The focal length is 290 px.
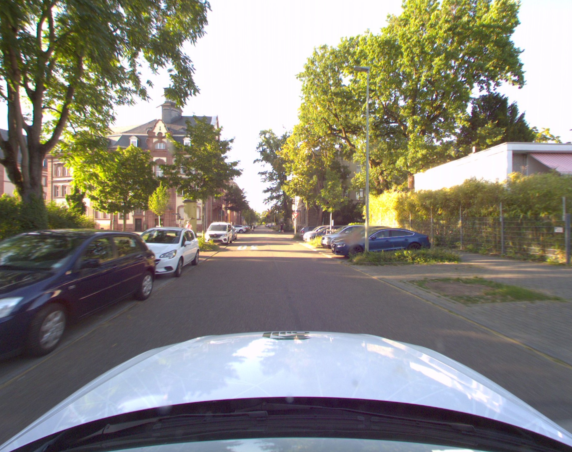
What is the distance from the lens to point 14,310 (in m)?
3.07

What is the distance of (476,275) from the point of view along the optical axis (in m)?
8.27

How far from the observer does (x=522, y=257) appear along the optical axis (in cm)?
1152

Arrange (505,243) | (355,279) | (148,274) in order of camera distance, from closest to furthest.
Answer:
(148,274) < (355,279) < (505,243)

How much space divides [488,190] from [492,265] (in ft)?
15.0

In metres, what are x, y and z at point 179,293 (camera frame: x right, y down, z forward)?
(-2.46, 1.53, 6.63)

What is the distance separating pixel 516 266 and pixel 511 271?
4.30 feet

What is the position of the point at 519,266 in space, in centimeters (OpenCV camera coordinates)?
(786, 135, 981)

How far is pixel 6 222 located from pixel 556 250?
77.6 ft

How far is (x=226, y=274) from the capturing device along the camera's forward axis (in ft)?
30.1

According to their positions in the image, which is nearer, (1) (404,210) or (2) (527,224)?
(2) (527,224)

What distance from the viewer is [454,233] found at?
15.7m

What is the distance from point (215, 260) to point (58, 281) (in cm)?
922

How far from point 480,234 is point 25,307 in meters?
16.1

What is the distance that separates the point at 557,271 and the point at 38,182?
23.0m

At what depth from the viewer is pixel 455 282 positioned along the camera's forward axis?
25.4 ft

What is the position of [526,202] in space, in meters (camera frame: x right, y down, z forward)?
(9.46, -0.92, 11.42)

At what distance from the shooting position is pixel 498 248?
12.9 meters

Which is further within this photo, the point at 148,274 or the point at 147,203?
the point at 147,203

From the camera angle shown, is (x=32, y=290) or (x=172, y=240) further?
(x=172, y=240)

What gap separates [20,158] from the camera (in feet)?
46.7

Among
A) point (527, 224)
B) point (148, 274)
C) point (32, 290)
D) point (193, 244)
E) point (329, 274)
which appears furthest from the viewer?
point (527, 224)

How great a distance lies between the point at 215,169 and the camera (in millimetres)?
19036
